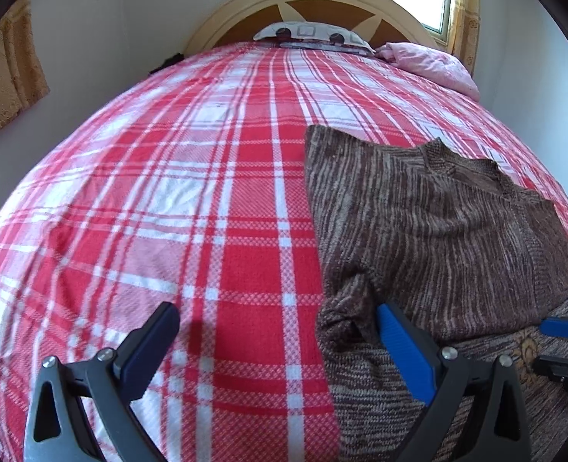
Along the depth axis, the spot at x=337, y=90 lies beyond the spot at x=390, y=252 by 243 mm.
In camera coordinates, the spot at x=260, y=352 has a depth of 98 mm.
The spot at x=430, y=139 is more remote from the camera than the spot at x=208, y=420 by 184 mm.
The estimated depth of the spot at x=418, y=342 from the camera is 69 mm.
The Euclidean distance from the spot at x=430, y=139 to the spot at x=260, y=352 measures 320 mm.
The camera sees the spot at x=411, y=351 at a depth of 68 mm.
